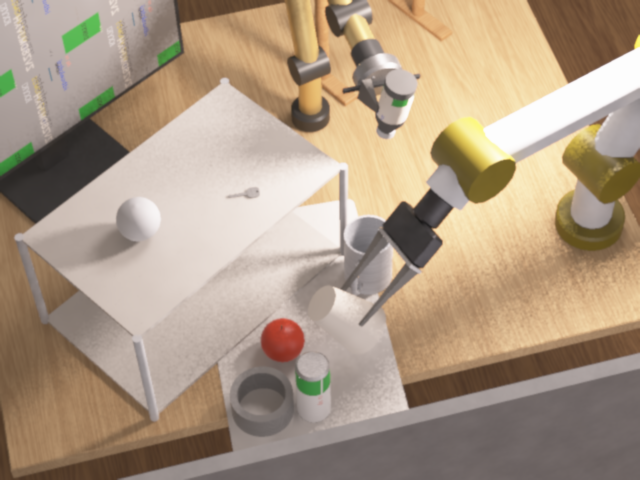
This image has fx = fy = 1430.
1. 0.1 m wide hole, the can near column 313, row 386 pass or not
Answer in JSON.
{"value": true}
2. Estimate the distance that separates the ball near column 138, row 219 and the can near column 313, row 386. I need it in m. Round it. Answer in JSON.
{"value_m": 0.4}
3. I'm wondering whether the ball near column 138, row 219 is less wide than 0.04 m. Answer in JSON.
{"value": false}
